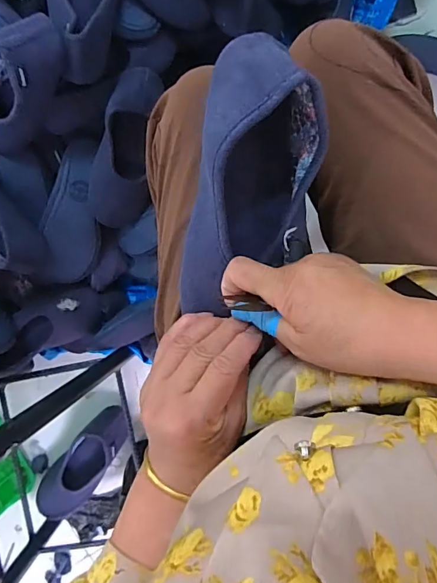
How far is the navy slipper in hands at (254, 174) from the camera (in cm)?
31.5
